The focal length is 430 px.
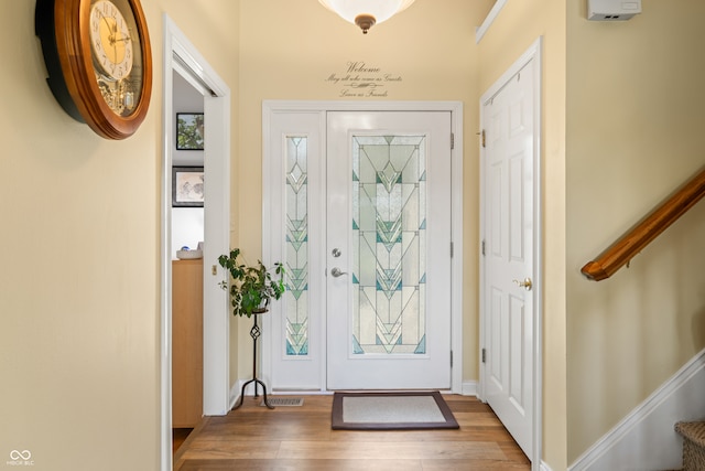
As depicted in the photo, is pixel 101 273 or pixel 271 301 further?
pixel 271 301

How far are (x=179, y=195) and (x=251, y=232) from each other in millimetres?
1532

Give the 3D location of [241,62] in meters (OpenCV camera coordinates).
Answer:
(-0.80, -1.25, 3.10)

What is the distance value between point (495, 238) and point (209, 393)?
2073 millimetres

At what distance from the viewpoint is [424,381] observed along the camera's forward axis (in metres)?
3.16

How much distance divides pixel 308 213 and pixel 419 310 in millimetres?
1080

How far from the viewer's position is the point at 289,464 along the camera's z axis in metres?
2.22

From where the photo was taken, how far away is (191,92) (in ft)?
13.0

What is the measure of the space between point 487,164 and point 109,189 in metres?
2.29

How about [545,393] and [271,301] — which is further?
[271,301]

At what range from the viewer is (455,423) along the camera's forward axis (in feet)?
8.64

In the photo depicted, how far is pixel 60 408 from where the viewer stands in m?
1.15

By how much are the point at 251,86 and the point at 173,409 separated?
2.26 meters

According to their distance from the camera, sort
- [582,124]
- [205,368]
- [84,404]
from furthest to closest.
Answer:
[205,368], [582,124], [84,404]

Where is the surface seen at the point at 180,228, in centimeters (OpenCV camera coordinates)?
(-169, -6, 421)

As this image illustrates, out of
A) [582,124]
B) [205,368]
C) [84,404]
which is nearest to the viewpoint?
[84,404]

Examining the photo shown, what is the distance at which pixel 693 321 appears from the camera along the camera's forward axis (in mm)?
1828

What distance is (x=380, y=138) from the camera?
124 inches

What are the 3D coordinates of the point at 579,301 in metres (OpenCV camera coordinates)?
(0.97, 0.28, 1.82)

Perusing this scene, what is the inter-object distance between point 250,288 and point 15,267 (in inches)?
71.1

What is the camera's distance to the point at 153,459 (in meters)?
1.75

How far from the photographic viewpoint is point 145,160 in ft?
5.43

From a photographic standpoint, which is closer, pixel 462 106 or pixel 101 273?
pixel 101 273
